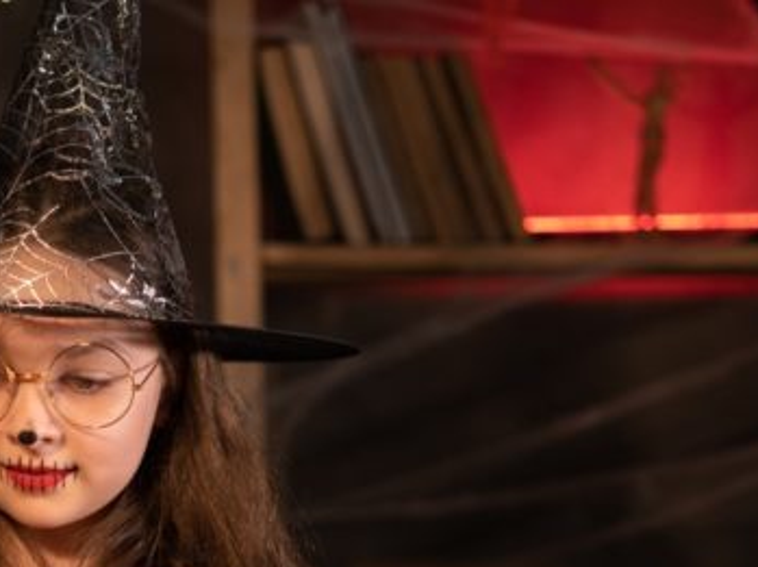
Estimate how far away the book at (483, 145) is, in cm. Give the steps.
Edge pixels: (452, 54), (520, 239)
Actual size ≈ 27.5 cm
Size in the image = √((520 - 452)² + (239 - 54)²) = 197 px
Focal length ≈ 1960 px
Depth = focal length × actual size / size in the image = 1960 × 27.5 / 197 = 273.6 cm
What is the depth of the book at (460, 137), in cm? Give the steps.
Edge pixels: (431, 56), (498, 241)
Actual size ≈ 27.5 cm
Size in the image = √((498 - 431)² + (241 - 56)²) = 197 px
Depth = focal length × actual size / size in the image = 1960 × 27.5 / 197 = 273.6 cm
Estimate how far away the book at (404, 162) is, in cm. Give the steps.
Edge pixels: (362, 55), (426, 244)
Actual size ≈ 27.8 cm
Size in the image = √((426 - 362)² + (244 - 55)²) = 200 px
Depth = focal length × actual size / size in the image = 1960 × 27.8 / 200 = 272.4 cm
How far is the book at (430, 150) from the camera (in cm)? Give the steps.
Edge pixels: (392, 56), (459, 244)
Actual size ≈ 27.7 cm
Size in the image = √((459 - 392)² + (244 - 56)²) = 200 px
Depth = focal length × actual size / size in the image = 1960 × 27.7 / 200 = 271.5 cm
